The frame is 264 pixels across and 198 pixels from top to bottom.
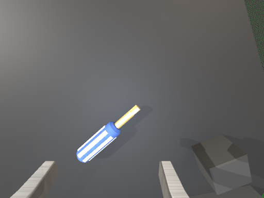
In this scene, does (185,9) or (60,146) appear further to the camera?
(60,146)

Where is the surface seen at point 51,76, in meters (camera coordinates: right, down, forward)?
(-0.086, -0.024, 0.149)

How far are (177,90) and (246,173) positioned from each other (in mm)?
117

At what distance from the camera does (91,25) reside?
0.452 ft

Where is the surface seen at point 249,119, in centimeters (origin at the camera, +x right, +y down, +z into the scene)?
(15.5, 2.7, 18.3)

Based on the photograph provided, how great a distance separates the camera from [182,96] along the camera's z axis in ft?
0.547

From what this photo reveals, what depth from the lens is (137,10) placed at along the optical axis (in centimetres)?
13.7

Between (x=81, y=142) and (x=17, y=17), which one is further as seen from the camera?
(x=81, y=142)

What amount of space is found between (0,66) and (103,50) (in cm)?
10.7

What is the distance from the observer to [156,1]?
136mm

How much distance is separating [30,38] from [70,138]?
0.117 metres

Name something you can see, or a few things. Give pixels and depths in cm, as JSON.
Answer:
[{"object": "screwdriver", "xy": [103, 137], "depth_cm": 15.5}, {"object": "block", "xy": [222, 164], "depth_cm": 14.8}]

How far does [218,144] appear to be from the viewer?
0.566 feet

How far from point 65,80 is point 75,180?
13.9 centimetres

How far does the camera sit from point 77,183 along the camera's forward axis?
0.193 metres

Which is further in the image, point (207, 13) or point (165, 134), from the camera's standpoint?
point (165, 134)

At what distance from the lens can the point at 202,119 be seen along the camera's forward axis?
17.8 cm

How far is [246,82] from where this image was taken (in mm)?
168
